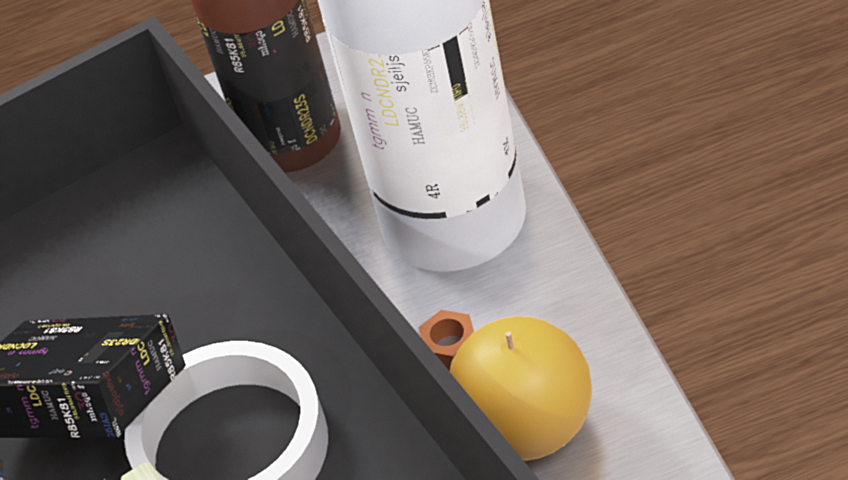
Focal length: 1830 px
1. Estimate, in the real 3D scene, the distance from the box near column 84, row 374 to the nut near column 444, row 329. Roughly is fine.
18 cm
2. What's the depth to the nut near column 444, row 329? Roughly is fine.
89 cm
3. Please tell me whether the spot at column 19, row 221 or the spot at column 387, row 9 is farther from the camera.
the spot at column 19, row 221
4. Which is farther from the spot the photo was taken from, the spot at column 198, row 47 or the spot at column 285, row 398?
the spot at column 198, row 47
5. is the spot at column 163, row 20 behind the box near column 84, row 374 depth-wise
yes
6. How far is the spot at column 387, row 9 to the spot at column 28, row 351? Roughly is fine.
24 cm
